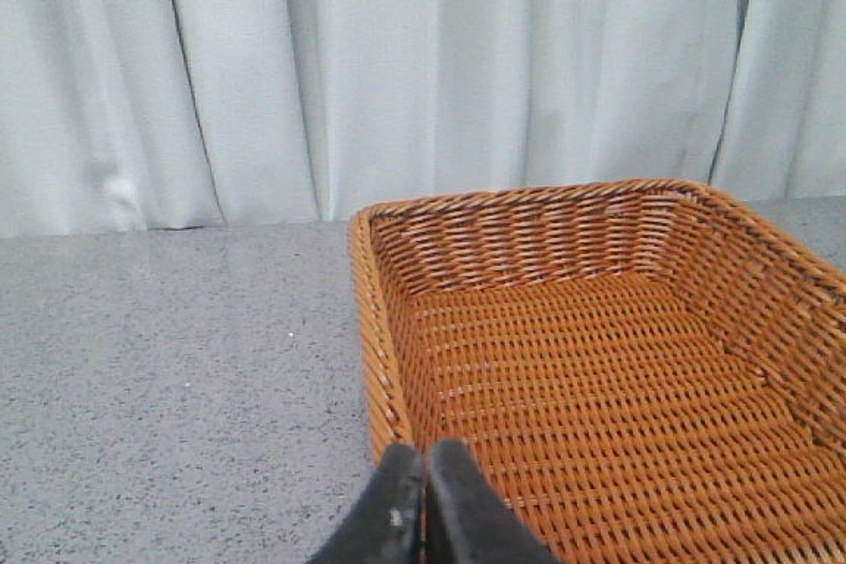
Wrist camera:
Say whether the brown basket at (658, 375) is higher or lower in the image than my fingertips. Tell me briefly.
In the image, the brown basket at (658, 375) appears higher than the fingertips.

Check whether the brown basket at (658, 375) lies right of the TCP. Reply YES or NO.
YES

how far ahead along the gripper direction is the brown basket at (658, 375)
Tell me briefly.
About 25.1 cm along the axis.

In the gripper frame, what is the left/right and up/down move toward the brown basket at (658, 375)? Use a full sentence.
Move the gripper 13.0 cm to the right and 8.9 cm down.

